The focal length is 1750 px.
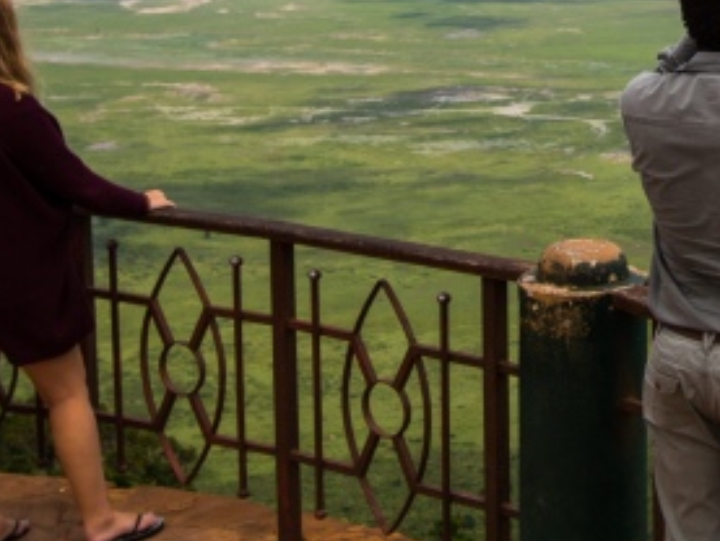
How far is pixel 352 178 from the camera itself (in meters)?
49.1

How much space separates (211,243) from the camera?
39296 millimetres

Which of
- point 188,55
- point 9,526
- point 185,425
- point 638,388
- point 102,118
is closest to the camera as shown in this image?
point 638,388

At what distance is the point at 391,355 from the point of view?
30495 mm

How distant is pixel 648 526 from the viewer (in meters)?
4.52

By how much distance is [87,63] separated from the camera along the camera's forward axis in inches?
2947

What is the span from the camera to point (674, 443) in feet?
11.9

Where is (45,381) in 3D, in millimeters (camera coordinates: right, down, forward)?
(-861, 301, 5159)

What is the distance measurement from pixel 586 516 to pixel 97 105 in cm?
5970

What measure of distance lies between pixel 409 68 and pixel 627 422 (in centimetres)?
6953

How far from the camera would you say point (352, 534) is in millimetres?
5622

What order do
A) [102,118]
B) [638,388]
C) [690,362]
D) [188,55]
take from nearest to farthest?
[690,362]
[638,388]
[102,118]
[188,55]

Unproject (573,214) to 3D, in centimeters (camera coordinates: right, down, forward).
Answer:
(518, -134, 4266)

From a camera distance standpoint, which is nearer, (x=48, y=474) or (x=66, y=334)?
(x=66, y=334)

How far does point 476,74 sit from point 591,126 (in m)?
16.4

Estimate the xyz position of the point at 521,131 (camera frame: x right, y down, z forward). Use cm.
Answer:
(511, -441, 5571)

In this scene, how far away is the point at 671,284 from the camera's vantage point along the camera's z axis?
11.5ft

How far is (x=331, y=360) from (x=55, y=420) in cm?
2614

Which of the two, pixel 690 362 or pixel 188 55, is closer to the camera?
pixel 690 362

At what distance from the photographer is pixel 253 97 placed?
6490 cm

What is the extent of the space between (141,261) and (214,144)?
1565cm

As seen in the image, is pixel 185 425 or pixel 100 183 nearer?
pixel 100 183

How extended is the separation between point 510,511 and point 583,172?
4320 centimetres
